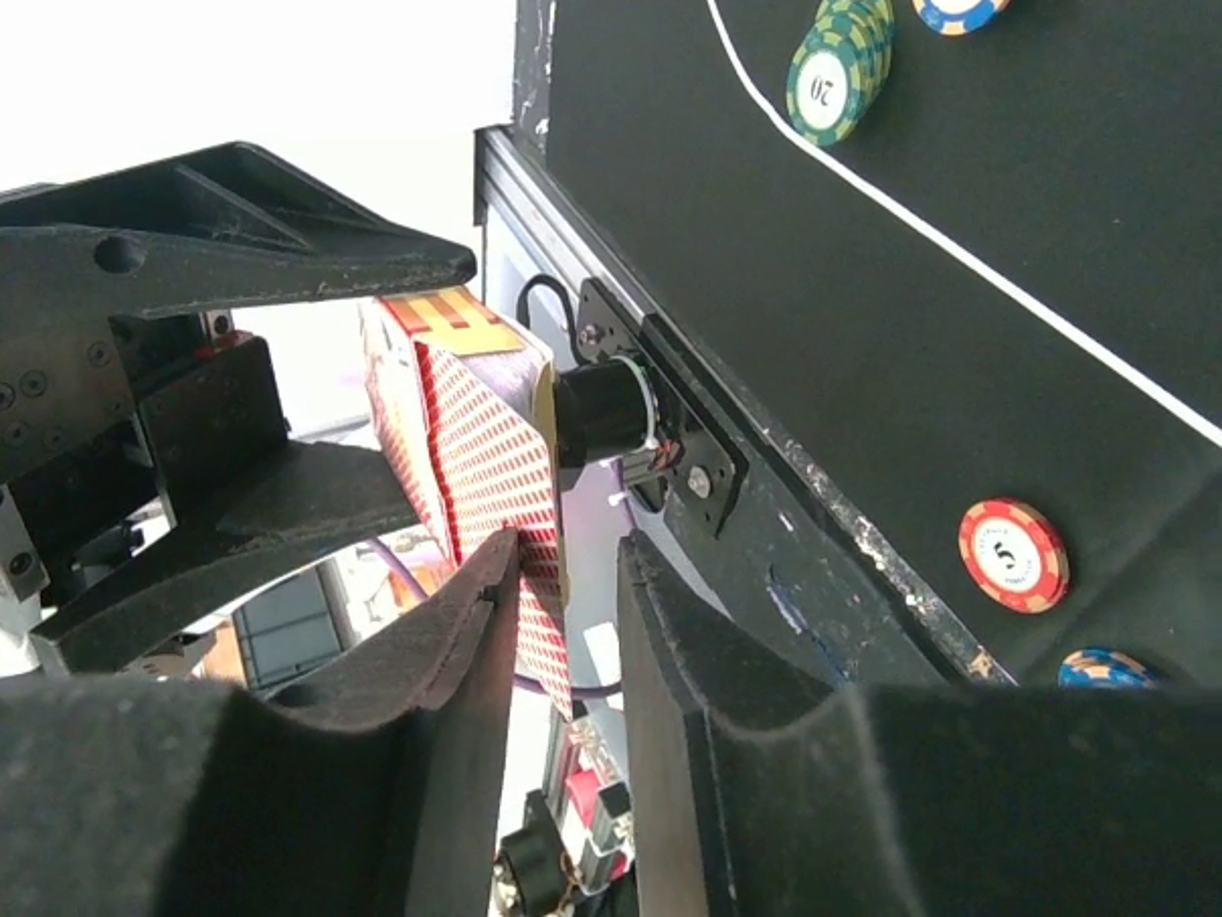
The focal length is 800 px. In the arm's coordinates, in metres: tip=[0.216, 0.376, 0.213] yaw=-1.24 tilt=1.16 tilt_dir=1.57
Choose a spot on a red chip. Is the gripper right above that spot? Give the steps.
Red chip: pixel (1012, 551)
Where the gripper would land: (1205, 359)
Error right in the image ≈ -0.025 m
Error up in the image ≈ -0.085 m
Image right, in the arm's axes = (cos(yaw), sin(yaw)) = (cos(-1.24), sin(-1.24)) = (0.325, -0.946)
Image up, in the arm's axes = (-sin(yaw), cos(yaw)) = (0.946, 0.325)
Move = error right × image right + error up × image up = -0.025 × (0.325, -0.946) + (-0.085) × (0.946, 0.325) = (-0.089, -0.004) m
Goal = tip + move = (0.216, 0.376) + (-0.089, -0.004) = (0.127, 0.372) m
Distance to move = √((-0.089)² + (-0.004)²) = 0.089 m
Lined up (within 0.02 m)? 0.089 ≥ 0.02, so no
